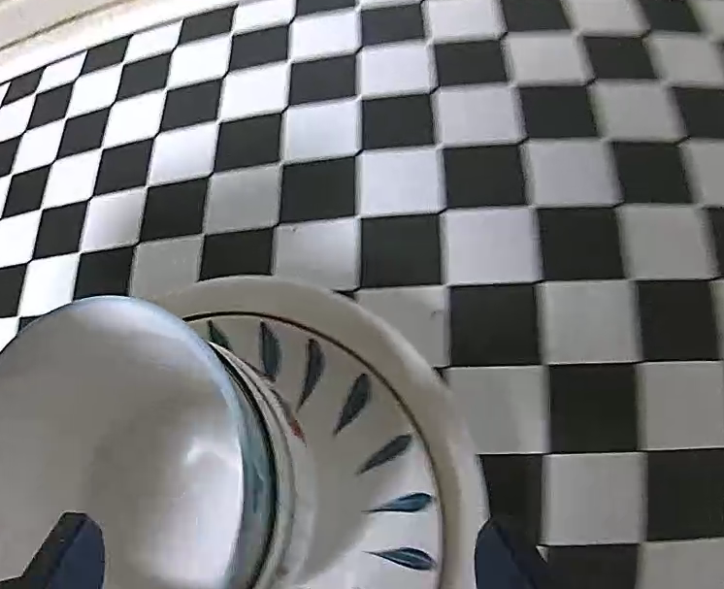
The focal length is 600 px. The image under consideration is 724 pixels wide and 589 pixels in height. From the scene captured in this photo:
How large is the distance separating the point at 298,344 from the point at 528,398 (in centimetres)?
10.1

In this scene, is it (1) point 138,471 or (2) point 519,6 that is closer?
(1) point 138,471

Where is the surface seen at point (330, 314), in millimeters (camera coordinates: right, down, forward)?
(-12, 8, 228)

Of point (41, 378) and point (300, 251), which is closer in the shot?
point (41, 378)

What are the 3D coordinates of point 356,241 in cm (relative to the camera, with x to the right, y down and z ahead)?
(-0.2, -2.6, 29.3)

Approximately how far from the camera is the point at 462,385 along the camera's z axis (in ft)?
0.84

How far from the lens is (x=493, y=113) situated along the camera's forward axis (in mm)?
302

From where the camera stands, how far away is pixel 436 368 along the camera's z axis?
26.2 centimetres

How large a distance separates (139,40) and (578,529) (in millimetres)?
422

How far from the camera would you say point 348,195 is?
0.30 metres

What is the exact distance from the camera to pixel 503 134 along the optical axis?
296mm

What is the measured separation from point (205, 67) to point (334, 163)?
13.0 cm

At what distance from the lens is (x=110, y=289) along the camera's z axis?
321mm

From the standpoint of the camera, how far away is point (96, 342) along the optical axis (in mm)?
175

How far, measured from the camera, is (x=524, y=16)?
1.056 feet

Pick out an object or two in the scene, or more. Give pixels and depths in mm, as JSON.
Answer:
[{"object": "nested white bowls", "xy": [117, 464], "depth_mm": 193}, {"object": "leaf-patterned white plate", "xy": [389, 483], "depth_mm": 216}]

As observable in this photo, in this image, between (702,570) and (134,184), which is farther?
(134,184)

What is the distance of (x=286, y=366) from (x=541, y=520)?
0.12 m
